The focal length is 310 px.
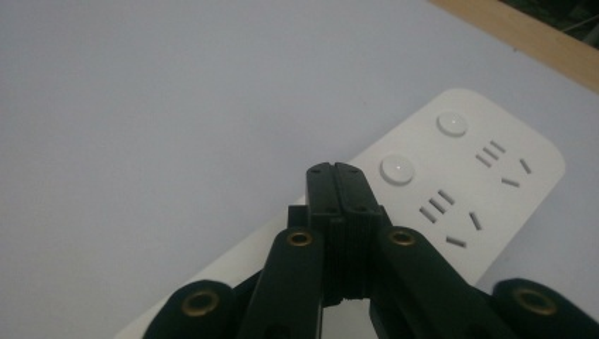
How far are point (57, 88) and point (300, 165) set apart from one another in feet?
0.53

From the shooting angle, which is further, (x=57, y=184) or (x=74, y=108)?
(x=74, y=108)

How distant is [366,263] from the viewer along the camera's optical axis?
0.250 ft

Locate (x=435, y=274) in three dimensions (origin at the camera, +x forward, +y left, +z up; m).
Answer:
(0.059, -0.026, -0.020)

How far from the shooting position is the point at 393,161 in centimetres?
13.6

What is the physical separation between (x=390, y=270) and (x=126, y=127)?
173mm

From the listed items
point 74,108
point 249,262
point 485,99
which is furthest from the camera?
point 74,108

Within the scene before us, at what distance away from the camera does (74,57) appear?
20.8cm

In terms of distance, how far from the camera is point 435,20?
25.8 cm

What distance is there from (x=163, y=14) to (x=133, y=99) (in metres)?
0.09

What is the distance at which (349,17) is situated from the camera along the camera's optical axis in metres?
0.25

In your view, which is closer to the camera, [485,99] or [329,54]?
[485,99]

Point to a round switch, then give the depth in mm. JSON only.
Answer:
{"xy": [397, 168], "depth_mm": 135}

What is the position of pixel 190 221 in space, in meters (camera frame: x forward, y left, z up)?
(0.151, 0.054, -0.026)

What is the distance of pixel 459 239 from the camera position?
0.12 m

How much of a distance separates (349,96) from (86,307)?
0.18m

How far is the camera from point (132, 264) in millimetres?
138

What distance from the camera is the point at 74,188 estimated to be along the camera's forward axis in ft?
0.51
